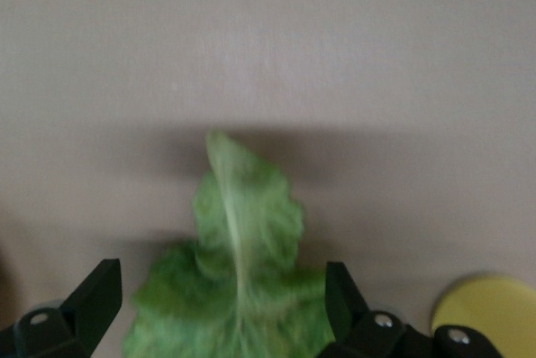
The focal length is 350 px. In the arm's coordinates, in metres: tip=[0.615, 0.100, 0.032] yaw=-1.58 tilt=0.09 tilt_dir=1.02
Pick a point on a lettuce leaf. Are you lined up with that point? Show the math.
Lettuce leaf: pixel (243, 258)
Spot straight below the gripper: (232, 252)
Error right in the picture ≈ 0.006 m
Error up in the picture ≈ -0.003 m
Picture right, in the arm's axes = (cos(yaw), sin(yaw)) = (cos(-1.58), sin(-1.58)) = (-0.009, -1.000)
Picture up, in the arm's axes = (-sin(yaw), cos(yaw)) = (1.000, -0.009)
Move = error right × picture right + error up × picture up = 0.006 × (-0.009, -1.000) + (-0.003) × (1.000, -0.009) = (-0.003, -0.006) m
Target = tip + move = (0.615, 0.100) + (-0.003, -0.006) = (0.612, 0.094) m
Length of the move = √((-0.003)² + (-0.006)²) = 0.007 m
Lined up (within 0.02 m)? 0.007 < 0.02, so yes
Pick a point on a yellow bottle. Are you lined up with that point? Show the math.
Yellow bottle: pixel (486, 308)
Spot straight below the gripper: (232, 252)
Error right in the picture ≈ 0.136 m
Error up in the picture ≈ -0.033 m
Picture right, in the arm's axes = (cos(yaw), sin(yaw)) = (cos(-1.58), sin(-1.58)) = (-0.009, -1.000)
Picture up, in the arm's axes = (-sin(yaw), cos(yaw)) = (1.000, -0.009)
Move = error right × picture right + error up × picture up = 0.136 × (-0.009, -1.000) + (-0.033) × (1.000, -0.009) = (-0.034, -0.136) m
Target = tip + move = (0.615, 0.100) + (-0.034, -0.136) = (0.581, -0.036) m
Length of the move = √((-0.034)² + (-0.136)²) = 0.140 m
Lined up (within 0.02 m)? 0.140 ≥ 0.02, so no
